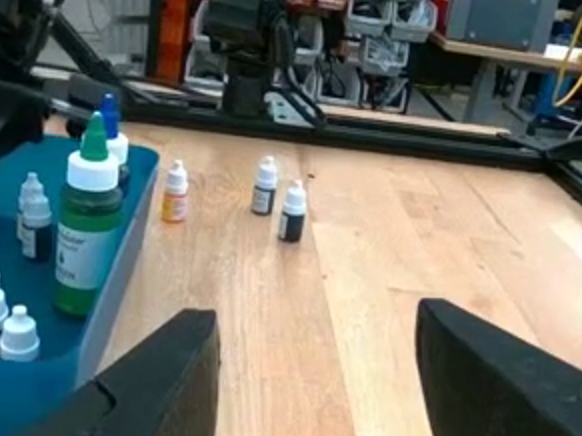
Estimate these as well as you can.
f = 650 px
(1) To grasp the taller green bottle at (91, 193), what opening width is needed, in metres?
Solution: It measures about 0.033 m.
